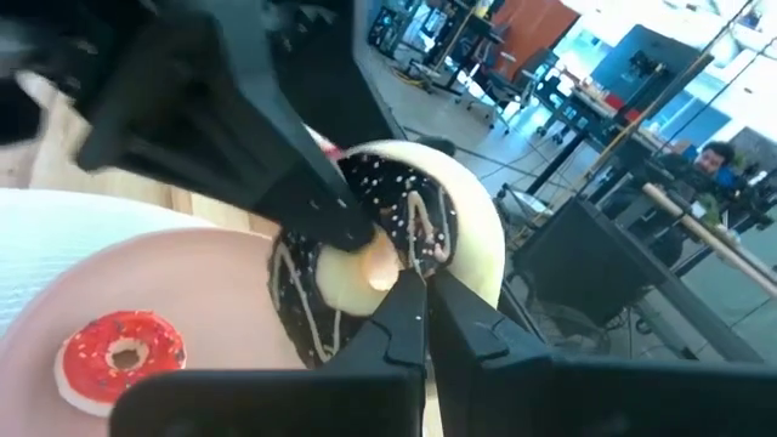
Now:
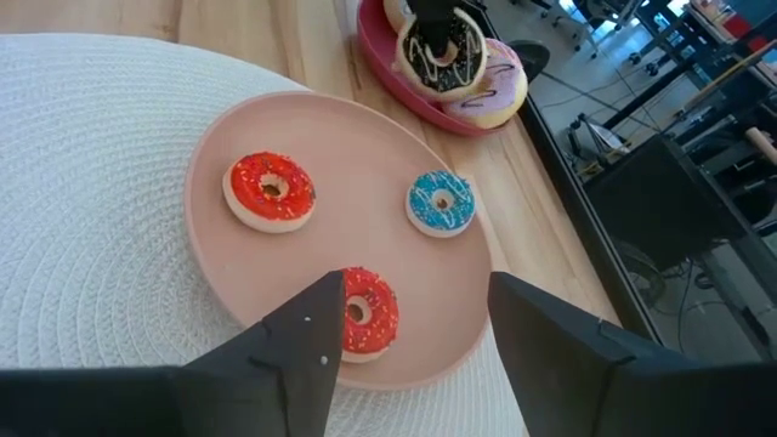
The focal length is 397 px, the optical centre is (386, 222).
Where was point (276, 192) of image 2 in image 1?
[133, 359]
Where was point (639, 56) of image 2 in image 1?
[544, 129]
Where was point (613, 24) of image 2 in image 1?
[518, 105]
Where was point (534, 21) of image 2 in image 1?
[450, 106]
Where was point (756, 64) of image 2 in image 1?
[637, 130]
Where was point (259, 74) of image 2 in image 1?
[131, 211]
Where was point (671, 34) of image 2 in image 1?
[566, 109]
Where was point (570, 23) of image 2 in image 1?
[481, 106]
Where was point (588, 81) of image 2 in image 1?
[506, 154]
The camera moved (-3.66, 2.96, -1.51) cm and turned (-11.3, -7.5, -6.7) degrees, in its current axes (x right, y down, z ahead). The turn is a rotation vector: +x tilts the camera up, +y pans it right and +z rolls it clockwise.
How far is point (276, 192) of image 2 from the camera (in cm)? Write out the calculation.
In image 1: (133, 359)
Lens distortion: small
Corrected for the turn = (133, 359) rotated by (11.3, 7.5, 6.7) degrees = (200, 246)
Shift in x = 200 - 276 = -76 px
Pixels from centre = 200 - 386 = -186 px
Depth = (focal length * move right - pixels from centre * move ahead) / shift = (397 * (-3.66) - (-186) * (-1.51)) / (-76) = (-1453.02 - 280.86) / (-76) = -1733.88 / (-76) = 22.8 cm
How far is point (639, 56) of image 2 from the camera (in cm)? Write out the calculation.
In image 1: (544, 129)
Lens distortion: small
Corrected for the turn = (544, 129) rotated by (11.3, 7.5, 6.7) degrees = (638, 57)
Shift in x = 638 - 639 = -1 px, too small to triangulate
Depth ≈ 358.3 cm
